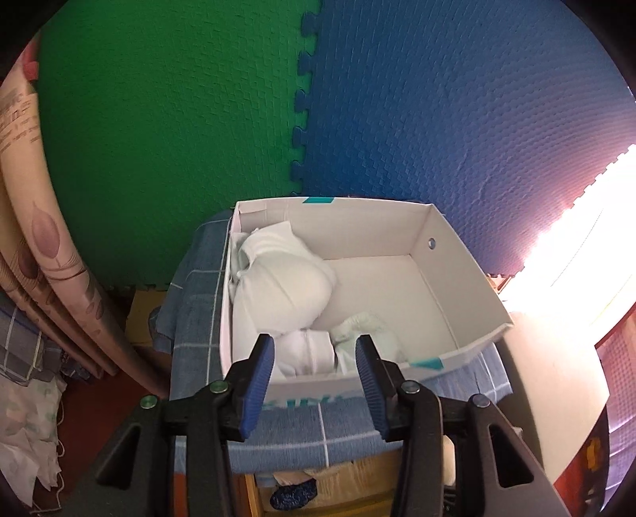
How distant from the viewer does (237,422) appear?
0.063m

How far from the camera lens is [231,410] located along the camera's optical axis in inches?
2.67

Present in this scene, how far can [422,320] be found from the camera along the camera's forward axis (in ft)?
1.059

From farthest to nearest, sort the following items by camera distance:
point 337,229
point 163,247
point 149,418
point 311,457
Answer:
point 163,247 → point 337,229 → point 311,457 → point 149,418

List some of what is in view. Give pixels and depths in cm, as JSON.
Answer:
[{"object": "white shoe box", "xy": [457, 255], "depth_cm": 29.3}, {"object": "pale rounded garment", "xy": [286, 286], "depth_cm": 23.9}, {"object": "blue checked cloth", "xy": [199, 294], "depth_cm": 31.7}, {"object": "blue foam mat", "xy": [457, 111], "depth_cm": 33.6}, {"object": "green foam mat", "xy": [159, 131], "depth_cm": 33.3}]

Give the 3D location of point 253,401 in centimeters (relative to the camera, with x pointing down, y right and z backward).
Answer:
(4.6, -2.2, -7.8)

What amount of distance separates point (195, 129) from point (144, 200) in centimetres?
20.6

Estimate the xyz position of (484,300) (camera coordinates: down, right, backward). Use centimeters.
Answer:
(3.2, 20.8, -24.4)

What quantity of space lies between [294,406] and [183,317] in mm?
183

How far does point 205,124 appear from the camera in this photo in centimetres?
34.7

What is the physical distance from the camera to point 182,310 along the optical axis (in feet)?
0.981

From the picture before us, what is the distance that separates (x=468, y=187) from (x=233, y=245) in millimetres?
544

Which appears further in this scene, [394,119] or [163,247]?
[163,247]

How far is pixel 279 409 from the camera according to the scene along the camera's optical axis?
0.231m

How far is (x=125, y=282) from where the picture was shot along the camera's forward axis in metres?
0.589

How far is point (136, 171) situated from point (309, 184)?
0.377 meters

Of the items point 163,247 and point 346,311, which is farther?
point 163,247

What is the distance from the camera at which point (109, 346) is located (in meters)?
0.359
